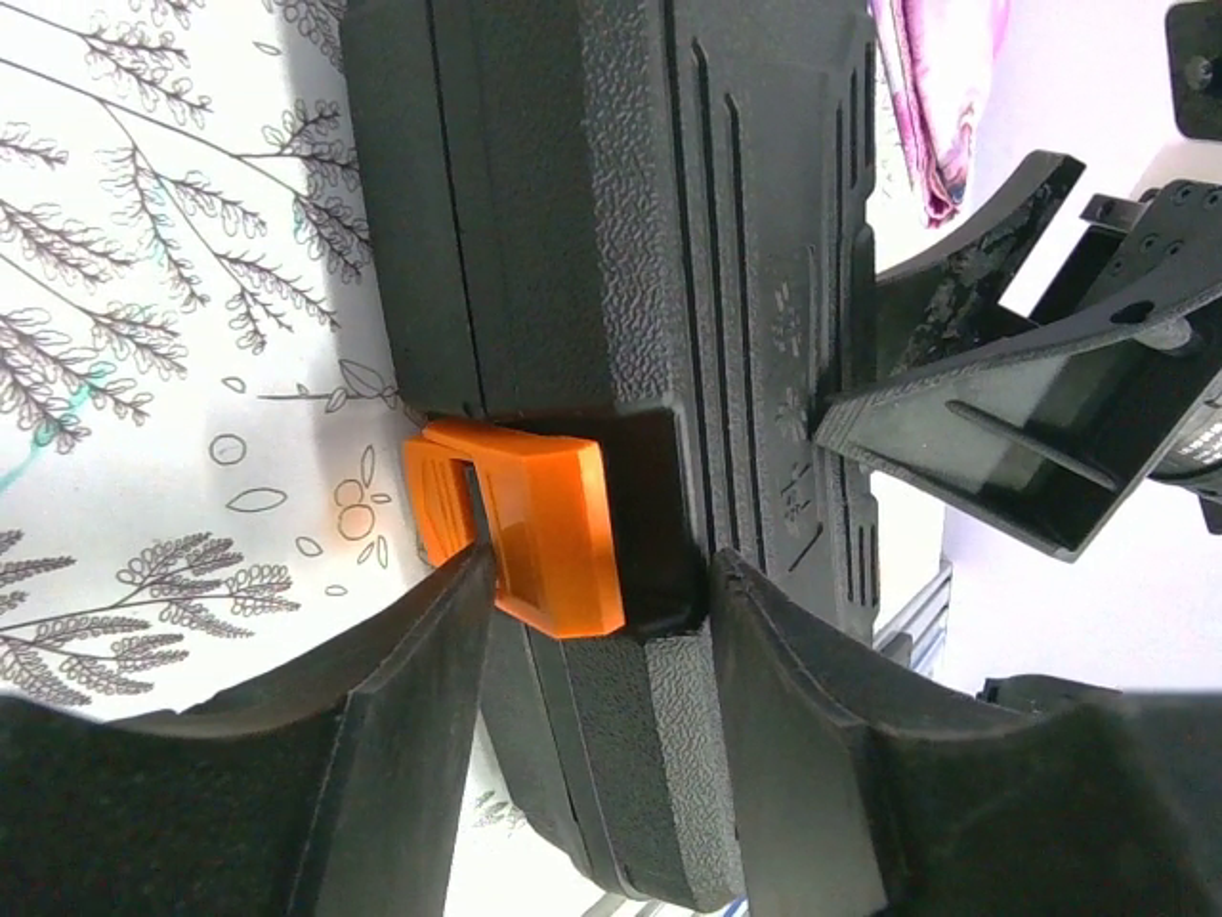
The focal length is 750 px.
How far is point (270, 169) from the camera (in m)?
0.133
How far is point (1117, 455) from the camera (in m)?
0.193
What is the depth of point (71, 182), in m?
0.109
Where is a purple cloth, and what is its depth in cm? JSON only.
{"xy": [940, 46], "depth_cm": 43.9}
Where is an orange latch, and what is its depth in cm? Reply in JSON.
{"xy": [541, 482], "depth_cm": 12.8}
